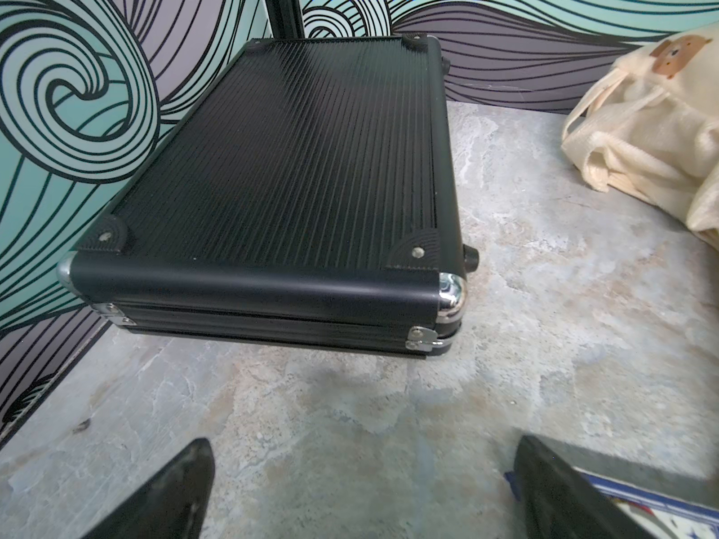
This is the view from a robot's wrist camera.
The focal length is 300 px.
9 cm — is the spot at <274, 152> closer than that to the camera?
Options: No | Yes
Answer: No
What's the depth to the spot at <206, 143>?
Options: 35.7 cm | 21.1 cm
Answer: 21.1 cm
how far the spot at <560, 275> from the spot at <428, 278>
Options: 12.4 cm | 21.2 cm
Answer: 12.4 cm
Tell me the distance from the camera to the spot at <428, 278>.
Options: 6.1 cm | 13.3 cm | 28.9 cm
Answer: 13.3 cm
